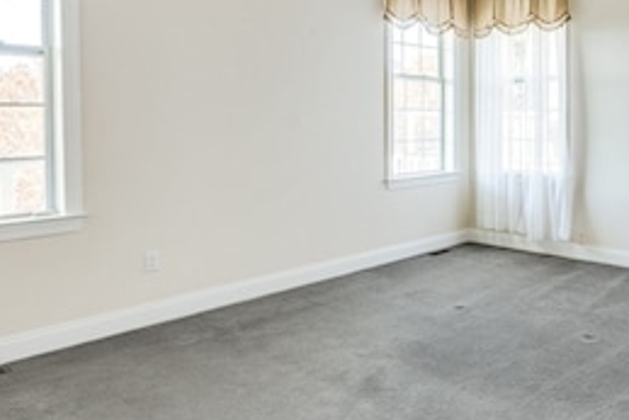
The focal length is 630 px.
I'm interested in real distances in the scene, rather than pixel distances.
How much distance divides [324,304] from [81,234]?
4.82ft

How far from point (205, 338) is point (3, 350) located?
0.93 metres

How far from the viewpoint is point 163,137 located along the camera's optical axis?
165 inches

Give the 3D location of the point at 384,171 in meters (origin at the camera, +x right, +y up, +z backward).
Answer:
(0.62, 0.33, -5.30)

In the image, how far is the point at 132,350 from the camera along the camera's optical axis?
151 inches

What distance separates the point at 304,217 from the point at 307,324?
1041mm

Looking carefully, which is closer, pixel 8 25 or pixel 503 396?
pixel 503 396

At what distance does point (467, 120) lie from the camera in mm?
5870

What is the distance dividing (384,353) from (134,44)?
2285mm

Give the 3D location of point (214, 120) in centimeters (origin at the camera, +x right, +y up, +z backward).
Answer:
(-59, 61, -436)

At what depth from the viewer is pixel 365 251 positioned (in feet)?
17.2

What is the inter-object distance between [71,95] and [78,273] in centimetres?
97

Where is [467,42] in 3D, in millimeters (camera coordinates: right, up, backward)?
(1460, 1596, -5748)

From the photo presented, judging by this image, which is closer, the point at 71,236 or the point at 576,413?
the point at 576,413

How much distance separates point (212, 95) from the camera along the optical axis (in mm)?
4325

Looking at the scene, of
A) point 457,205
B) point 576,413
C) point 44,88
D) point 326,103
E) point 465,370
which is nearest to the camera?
point 576,413

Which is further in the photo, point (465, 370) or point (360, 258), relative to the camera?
point (360, 258)

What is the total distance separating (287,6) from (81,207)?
1.86 meters

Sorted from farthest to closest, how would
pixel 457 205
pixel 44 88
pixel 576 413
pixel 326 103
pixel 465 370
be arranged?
pixel 457 205 > pixel 326 103 > pixel 44 88 > pixel 465 370 > pixel 576 413

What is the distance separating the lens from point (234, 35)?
14.3 ft

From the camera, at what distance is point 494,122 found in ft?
18.2

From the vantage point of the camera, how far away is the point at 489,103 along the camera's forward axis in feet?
18.3

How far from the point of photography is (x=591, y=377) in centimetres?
293
